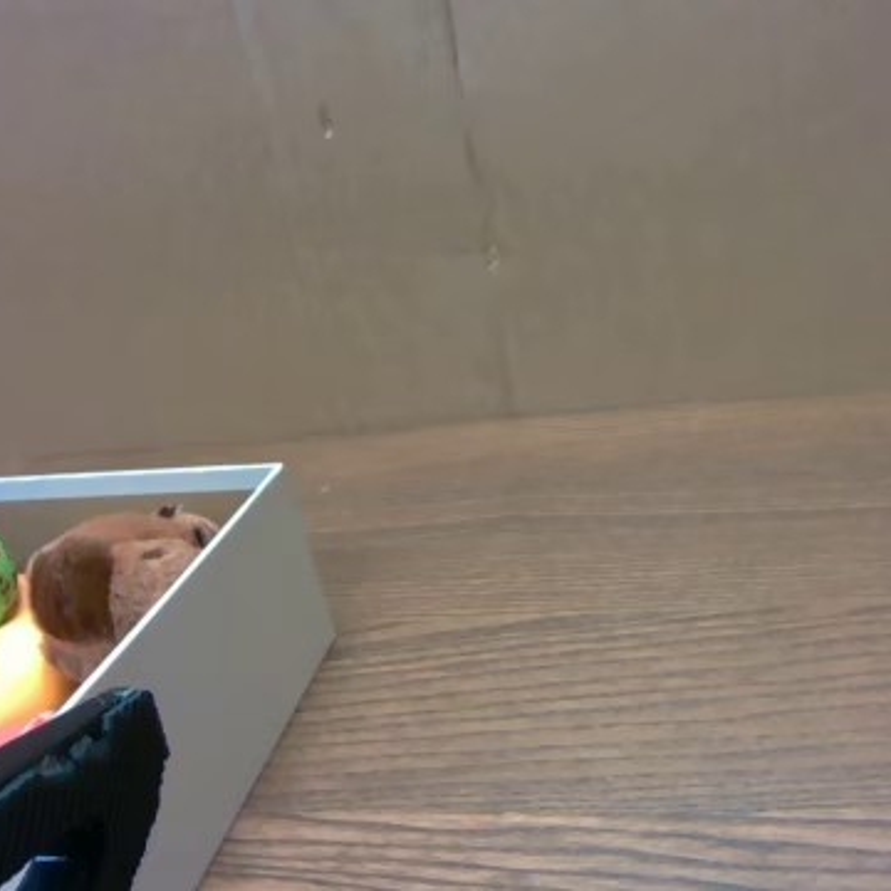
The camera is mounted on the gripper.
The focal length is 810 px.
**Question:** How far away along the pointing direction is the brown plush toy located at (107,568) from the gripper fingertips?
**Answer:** 18.7 cm

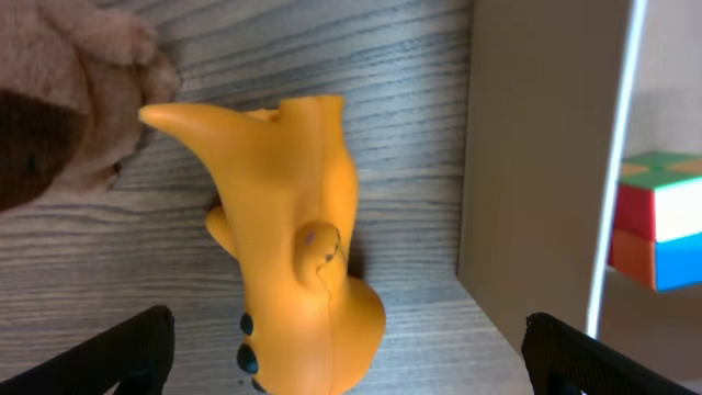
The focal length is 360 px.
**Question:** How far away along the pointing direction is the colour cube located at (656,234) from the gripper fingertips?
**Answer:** 6.4 cm

